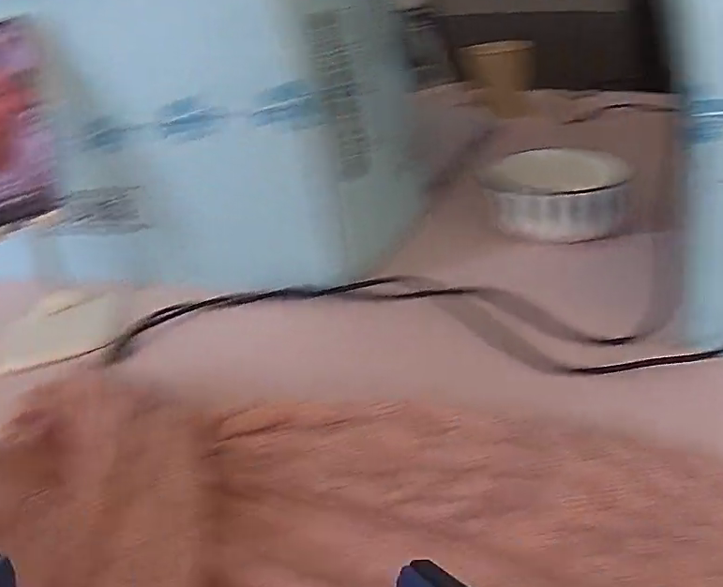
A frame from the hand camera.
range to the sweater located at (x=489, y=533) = 0.259 m.
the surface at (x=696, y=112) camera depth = 0.314 m.
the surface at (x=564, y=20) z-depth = 2.096 m.
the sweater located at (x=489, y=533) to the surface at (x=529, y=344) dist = 0.138 m.
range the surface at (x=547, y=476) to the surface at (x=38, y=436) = 0.249 m.
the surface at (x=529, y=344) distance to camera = 0.375 m.
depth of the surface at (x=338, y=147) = 0.450 m.
